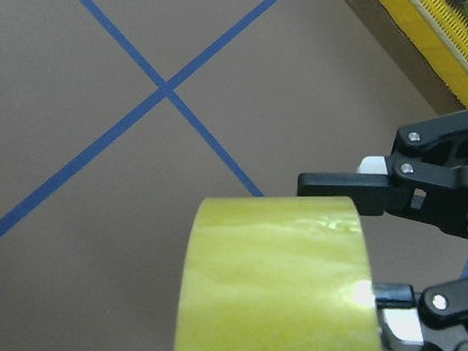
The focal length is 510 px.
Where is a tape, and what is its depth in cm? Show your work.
Position in the image: (277, 298)
Edges: (182, 287), (371, 287)
Size in the image = 371 - 182 = 189 px
True size: about 5.4 cm
Depth = focal length * true size / size in the image = 510 * 5.4 / 189 = 14.6 cm
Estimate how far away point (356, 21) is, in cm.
66.1
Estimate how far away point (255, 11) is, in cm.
57.1
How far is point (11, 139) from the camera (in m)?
0.390
